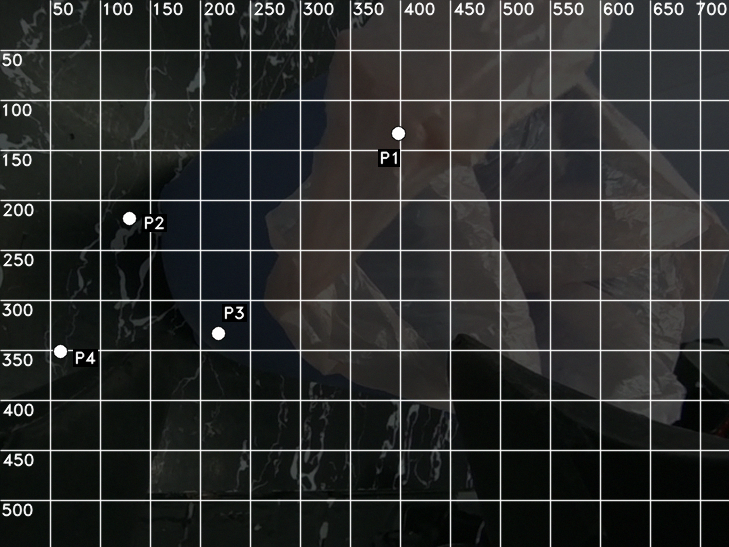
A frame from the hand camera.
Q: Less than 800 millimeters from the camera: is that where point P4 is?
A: Yes.
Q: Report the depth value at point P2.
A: 369 millimeters.
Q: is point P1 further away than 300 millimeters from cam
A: No.
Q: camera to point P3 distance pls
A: 345 millimeters.
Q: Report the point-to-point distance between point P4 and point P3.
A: 111 millimeters.
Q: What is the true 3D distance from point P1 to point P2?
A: 309 millimeters.
